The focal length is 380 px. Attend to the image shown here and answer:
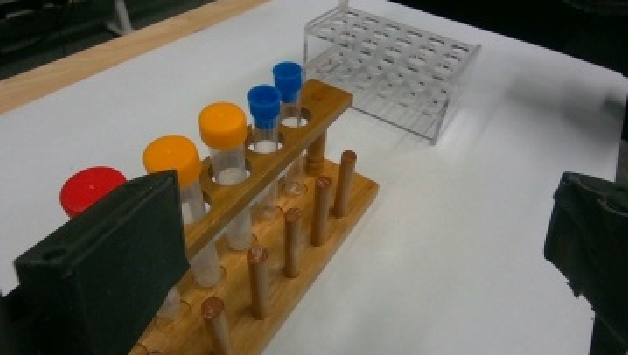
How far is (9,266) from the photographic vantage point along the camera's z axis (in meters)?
0.253

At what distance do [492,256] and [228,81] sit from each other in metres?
0.317

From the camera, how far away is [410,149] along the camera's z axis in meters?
0.355

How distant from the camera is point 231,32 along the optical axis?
508 millimetres

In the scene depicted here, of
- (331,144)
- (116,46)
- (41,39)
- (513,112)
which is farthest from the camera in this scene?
(41,39)

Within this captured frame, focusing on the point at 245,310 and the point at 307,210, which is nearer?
the point at 245,310

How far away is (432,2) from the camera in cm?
101.3

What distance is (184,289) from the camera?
0.754 ft

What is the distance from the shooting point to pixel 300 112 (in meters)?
0.232

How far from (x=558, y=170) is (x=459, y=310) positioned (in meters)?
0.190

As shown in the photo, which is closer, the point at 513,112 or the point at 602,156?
the point at 602,156

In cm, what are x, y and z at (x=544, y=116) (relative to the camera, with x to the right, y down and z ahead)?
(25.4, -6.7, 40.4)

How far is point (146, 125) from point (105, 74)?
0.357 feet

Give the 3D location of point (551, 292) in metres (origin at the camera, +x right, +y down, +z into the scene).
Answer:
(0.163, 0.079, 0.253)

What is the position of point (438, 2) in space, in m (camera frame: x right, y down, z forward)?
(0.336, -0.472, 1.002)

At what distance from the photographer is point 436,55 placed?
0.345 m

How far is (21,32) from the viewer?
5.676 ft

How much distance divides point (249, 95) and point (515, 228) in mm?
231

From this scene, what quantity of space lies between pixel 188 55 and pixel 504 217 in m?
0.388

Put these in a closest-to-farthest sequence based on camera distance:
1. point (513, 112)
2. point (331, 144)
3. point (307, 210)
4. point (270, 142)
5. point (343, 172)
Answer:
point (270, 142) < point (343, 172) < point (307, 210) < point (331, 144) < point (513, 112)

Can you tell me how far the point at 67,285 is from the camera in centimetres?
5.4

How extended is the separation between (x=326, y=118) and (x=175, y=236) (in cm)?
17.1

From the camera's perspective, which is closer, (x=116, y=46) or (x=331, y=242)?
(x=331, y=242)
